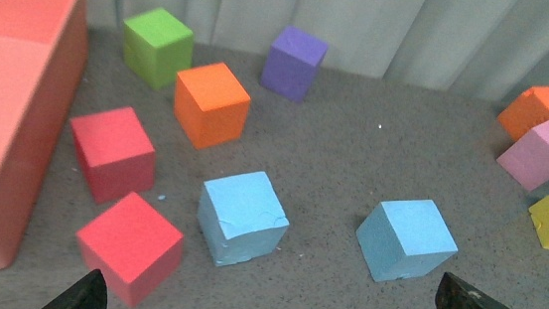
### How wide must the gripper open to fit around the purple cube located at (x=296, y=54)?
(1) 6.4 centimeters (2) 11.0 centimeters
(1)

